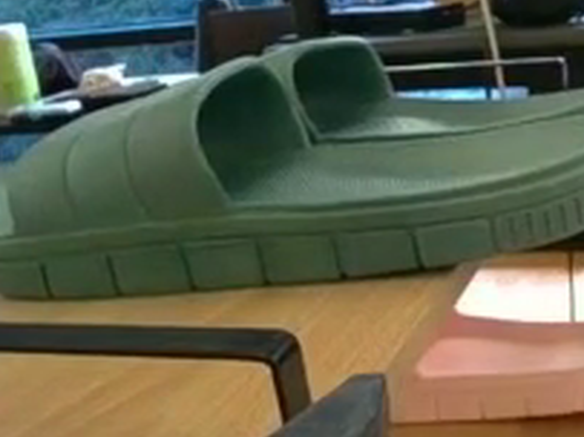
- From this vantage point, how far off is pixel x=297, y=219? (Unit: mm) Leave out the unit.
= 267
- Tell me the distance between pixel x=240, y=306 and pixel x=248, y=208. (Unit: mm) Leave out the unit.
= 28
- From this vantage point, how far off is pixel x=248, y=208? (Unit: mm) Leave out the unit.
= 273
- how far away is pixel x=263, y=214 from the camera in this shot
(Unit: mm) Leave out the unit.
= 271
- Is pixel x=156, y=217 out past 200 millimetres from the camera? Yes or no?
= Yes.
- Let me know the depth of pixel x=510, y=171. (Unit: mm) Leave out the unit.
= 280
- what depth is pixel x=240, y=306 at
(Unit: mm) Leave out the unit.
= 272
